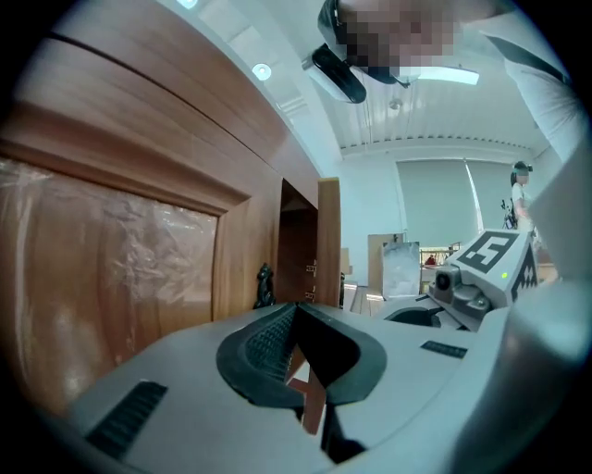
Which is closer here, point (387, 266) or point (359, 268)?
point (387, 266)

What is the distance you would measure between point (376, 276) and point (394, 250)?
736mm

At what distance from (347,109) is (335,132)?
0.52 m

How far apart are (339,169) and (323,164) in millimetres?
440

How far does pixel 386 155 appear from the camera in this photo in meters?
2.55

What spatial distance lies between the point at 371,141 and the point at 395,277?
2.81 meters

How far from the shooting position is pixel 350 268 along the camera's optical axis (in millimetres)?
2596

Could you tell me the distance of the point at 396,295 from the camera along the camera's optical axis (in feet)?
5.63

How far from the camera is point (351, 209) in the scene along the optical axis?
2.76 metres

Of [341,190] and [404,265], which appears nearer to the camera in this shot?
[404,265]

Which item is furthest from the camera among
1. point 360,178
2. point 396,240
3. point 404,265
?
point 360,178

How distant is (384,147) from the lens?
2.44 m

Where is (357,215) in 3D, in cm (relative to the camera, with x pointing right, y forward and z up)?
(123.9, 269.2, 41.0)

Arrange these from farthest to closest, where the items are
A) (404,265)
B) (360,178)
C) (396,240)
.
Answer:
(360,178) > (396,240) > (404,265)

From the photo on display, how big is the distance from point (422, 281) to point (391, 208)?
1.46 meters

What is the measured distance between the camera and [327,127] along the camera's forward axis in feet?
6.83

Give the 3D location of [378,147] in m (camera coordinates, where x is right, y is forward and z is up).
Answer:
(1.788, 2.492, 1.910)

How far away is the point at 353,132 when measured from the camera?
94.08 inches

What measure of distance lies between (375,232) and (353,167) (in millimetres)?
1550

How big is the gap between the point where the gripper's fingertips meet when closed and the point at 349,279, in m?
2.77

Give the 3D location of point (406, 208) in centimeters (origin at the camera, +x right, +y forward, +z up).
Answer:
(219.6, 235.0, 53.3)

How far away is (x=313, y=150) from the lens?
3361 millimetres

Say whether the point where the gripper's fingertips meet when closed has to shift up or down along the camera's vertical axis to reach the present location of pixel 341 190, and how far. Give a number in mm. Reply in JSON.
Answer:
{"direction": "up", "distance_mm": 1044}

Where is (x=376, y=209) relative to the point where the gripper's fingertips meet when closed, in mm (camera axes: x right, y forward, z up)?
(1591, 2427, 566)

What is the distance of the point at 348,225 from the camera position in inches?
108.09

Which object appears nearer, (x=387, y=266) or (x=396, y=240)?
(x=387, y=266)
